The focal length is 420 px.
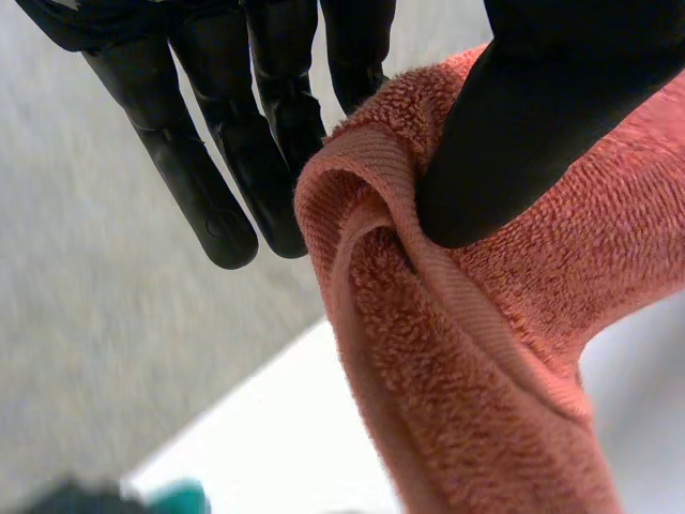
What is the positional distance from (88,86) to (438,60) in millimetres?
631

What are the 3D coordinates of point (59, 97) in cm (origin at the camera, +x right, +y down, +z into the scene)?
(-38.3, -22.0, 56.1)

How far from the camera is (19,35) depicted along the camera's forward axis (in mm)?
542

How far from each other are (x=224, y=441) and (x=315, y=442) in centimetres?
16.6

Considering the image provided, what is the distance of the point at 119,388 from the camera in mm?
594

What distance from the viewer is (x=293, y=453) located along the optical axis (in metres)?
0.421

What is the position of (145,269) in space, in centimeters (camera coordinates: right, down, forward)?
(-28.9, 1.3, 60.9)

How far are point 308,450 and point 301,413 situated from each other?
70 mm

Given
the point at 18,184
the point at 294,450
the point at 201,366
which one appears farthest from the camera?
the point at 201,366

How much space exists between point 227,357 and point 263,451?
0.236 metres

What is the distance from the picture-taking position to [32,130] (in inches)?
21.58

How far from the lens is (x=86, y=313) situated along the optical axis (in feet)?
1.890

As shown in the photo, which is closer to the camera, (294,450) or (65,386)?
(294,450)

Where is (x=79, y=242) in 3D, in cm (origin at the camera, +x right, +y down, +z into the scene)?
(-36.2, -2.5, 57.2)

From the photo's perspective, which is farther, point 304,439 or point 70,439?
point 70,439

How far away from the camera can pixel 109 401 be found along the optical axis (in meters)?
0.589

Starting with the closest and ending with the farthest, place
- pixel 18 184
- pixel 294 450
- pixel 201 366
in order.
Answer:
pixel 294 450 < pixel 18 184 < pixel 201 366

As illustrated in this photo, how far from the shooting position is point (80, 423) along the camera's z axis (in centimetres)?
57.3

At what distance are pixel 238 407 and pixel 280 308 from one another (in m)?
0.174

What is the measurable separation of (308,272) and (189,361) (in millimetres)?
235

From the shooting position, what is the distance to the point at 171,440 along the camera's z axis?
61.8 cm

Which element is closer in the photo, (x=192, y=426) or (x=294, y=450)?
(x=294, y=450)

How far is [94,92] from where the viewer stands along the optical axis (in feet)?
1.901
